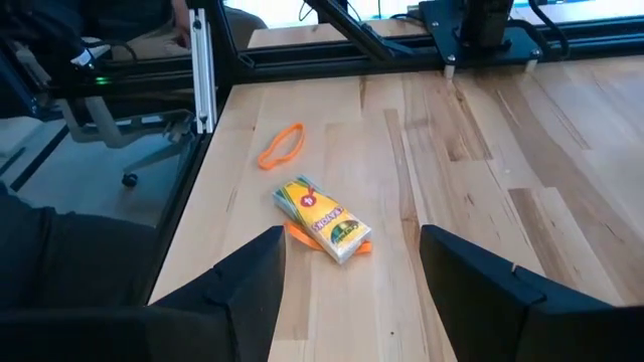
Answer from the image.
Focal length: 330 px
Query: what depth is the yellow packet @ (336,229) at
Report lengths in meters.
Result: 0.276
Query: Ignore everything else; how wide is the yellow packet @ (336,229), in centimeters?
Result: 3.8
